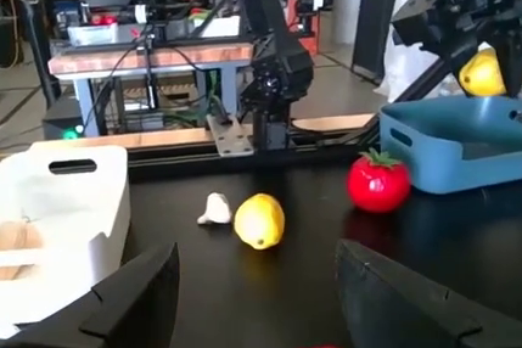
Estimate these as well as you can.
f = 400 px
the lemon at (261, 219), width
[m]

It's about 0.054 m across.

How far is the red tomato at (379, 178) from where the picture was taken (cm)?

About 43.4 cm from the camera.

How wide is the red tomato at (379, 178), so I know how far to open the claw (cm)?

6.5 cm

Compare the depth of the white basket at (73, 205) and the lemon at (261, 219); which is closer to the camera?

The nearer one is the lemon.

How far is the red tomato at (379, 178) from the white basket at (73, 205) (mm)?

My estimate is 360 mm.

